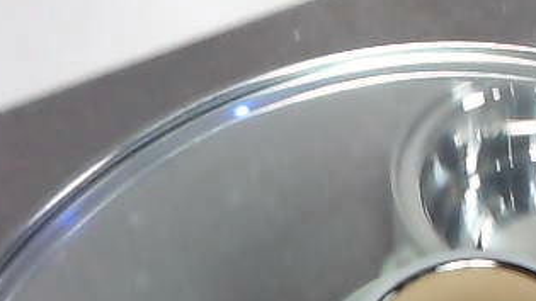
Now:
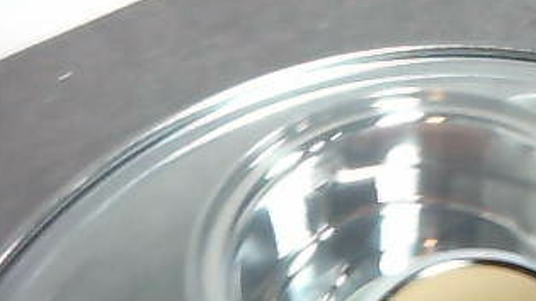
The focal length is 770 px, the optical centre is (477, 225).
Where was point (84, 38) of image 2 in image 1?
[312, 8]
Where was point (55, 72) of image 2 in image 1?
[289, 33]
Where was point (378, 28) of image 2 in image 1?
out of view
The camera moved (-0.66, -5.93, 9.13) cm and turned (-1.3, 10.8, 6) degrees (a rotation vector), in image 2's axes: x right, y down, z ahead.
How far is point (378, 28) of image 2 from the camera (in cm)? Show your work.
Same point in image 1: out of view, so can't triangulate
Depth by eye ~ 71.5 cm
